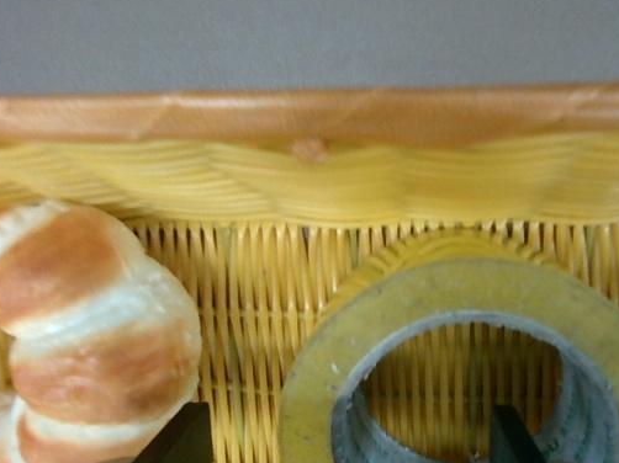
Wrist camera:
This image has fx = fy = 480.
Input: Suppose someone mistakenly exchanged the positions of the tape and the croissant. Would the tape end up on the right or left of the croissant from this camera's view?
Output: left
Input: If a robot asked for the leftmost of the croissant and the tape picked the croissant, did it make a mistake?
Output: no
